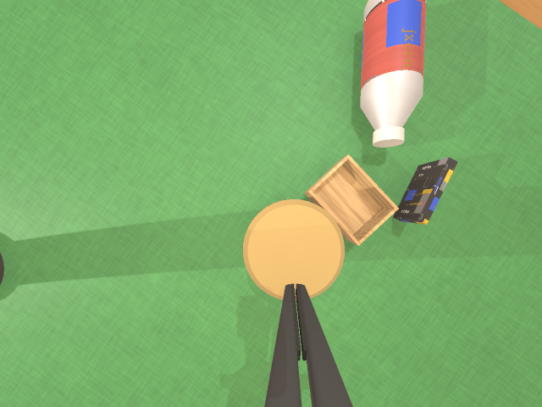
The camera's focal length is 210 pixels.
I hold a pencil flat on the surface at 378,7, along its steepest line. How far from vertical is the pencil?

36 degrees.

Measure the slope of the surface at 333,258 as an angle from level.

0 degrees.

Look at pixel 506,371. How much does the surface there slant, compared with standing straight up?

90 degrees.

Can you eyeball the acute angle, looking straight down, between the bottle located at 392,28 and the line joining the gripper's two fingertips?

87 degrees.

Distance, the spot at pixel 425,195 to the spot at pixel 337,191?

3.5 inches.

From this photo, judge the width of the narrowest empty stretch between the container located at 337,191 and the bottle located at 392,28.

1.1 inches.

